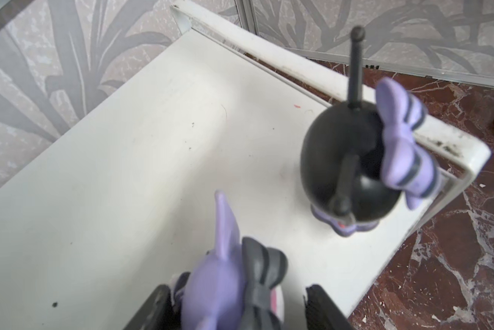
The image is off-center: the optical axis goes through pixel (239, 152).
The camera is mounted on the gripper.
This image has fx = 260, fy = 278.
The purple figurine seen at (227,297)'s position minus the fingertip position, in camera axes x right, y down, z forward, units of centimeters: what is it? (-0.3, -1.1, -1.8)
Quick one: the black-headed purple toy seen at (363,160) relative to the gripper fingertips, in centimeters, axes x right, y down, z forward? (3.3, -4.9, -2.7)
